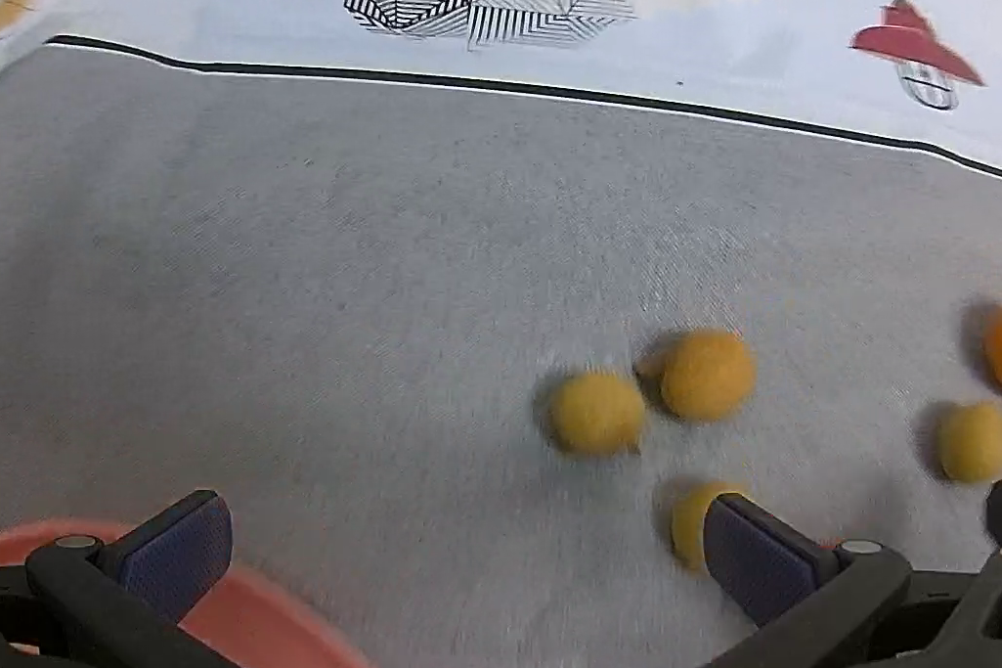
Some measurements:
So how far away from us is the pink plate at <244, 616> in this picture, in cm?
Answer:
17.0 cm
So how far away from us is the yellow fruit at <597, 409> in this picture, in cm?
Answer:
20.7 cm
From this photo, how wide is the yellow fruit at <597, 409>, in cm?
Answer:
2.8 cm
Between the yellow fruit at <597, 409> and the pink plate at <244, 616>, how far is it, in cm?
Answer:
11.4 cm
